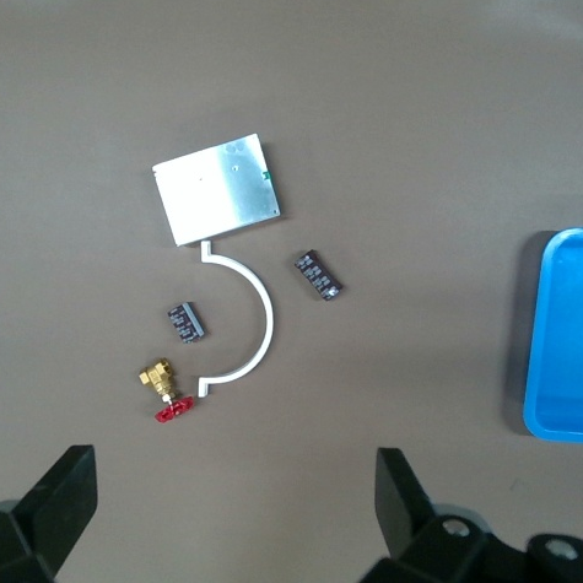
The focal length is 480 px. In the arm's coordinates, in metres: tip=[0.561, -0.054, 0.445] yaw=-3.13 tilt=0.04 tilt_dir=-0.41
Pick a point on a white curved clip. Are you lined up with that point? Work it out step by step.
White curved clip: pixel (208, 257)
Going straight down, the gripper lands at: (269, 318)
Gap right in the image ≈ -0.073 m
Gap up in the image ≈ 0.077 m
Image right, in the arm's axes = (cos(yaw), sin(yaw)) = (cos(-3.13), sin(-3.13)) = (-1.000, -0.012)
Image up, in the arm's axes = (-sin(yaw), cos(yaw)) = (0.012, -1.000)
Move = gap right × image right + gap up × image up = -0.073 × (-1.000, -0.012) + 0.077 × (0.012, -1.000) = (0.074, -0.076) m
New position = tip + move = (0.561, -0.054) + (0.074, -0.076) = (0.635, -0.130) m
Distance to move = √(0.074² + (-0.076)²) = 0.106 m
Lined up (within 0.02 m)? 0.106 ≥ 0.02, so no
